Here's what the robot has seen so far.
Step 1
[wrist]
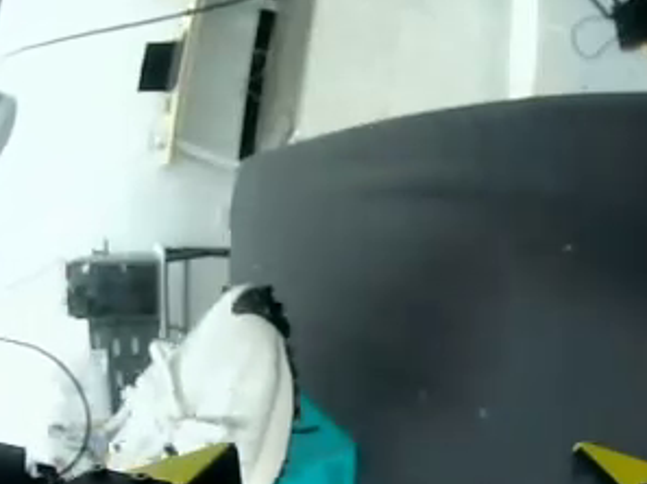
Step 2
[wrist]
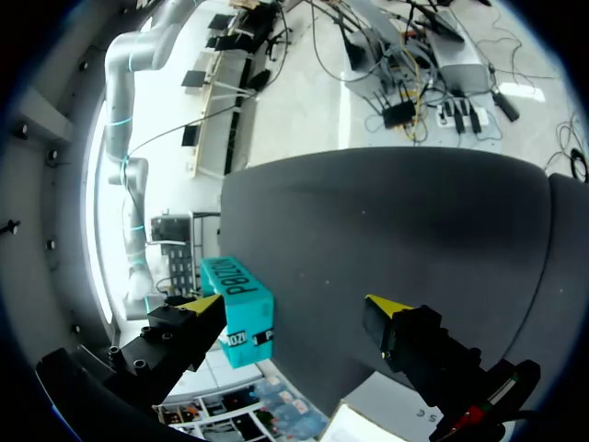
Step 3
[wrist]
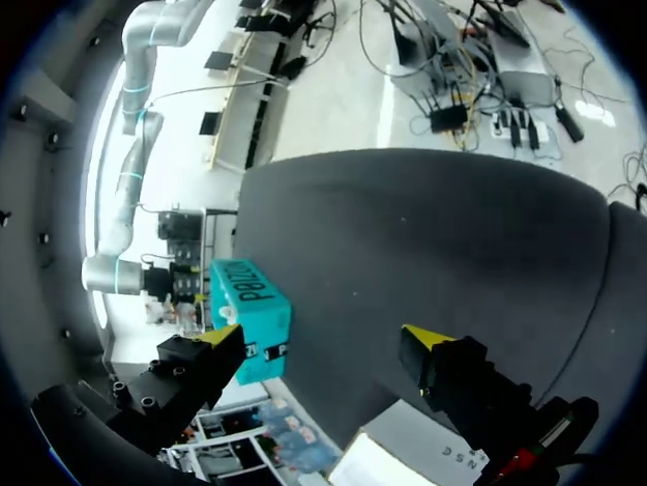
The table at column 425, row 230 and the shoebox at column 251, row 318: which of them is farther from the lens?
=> The shoebox sits farther back.
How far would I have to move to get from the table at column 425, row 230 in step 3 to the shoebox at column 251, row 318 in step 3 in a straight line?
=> Somewhere around 0.44 meters.
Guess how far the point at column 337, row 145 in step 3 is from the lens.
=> Looks like 1.60 meters.
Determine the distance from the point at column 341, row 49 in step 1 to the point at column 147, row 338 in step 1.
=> It comes to 2.10 meters.
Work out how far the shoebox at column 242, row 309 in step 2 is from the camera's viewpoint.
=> Looks like 0.50 meters.
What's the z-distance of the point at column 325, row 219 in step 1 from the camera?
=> I'd estimate 0.64 meters.
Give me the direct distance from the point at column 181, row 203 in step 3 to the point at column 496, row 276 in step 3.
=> Straight line: 3.32 meters.
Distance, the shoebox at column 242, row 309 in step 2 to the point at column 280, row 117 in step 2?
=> About 2.05 meters apart.
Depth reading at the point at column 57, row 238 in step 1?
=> It's roughly 2.81 meters from the lens.
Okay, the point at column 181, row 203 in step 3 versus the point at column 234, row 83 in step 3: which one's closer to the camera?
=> The point at column 234, row 83 in step 3, it seems.
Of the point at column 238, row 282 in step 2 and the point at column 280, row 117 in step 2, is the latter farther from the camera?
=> yes
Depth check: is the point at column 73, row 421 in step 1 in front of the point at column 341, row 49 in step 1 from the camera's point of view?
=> no
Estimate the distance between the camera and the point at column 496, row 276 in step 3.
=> Maybe 0.20 meters.
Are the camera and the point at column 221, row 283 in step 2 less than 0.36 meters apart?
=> no
